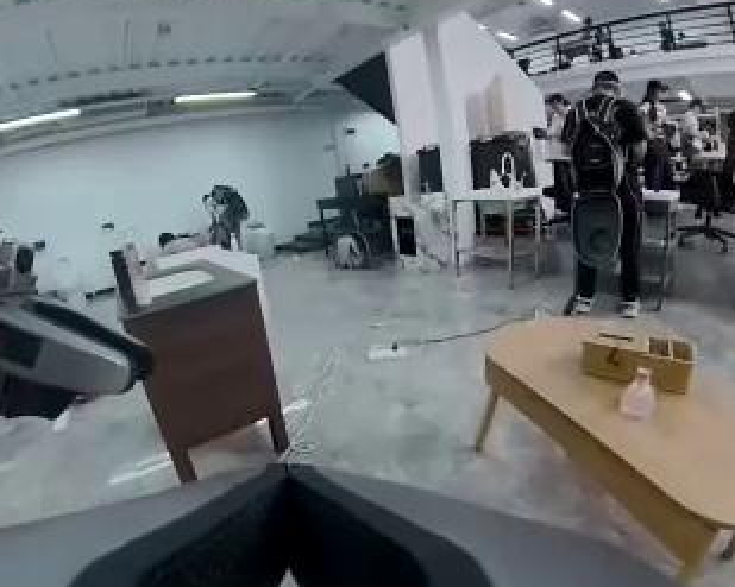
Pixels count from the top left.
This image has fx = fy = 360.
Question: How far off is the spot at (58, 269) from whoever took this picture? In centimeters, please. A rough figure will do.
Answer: 415 cm

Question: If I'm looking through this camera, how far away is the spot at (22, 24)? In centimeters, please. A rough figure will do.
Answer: 154 cm

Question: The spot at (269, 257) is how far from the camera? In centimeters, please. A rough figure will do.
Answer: 576 cm

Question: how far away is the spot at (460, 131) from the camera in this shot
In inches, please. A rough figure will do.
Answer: 149 in

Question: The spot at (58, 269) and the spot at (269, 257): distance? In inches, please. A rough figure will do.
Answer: 134 in

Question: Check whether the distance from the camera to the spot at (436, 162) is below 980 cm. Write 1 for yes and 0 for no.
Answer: 1

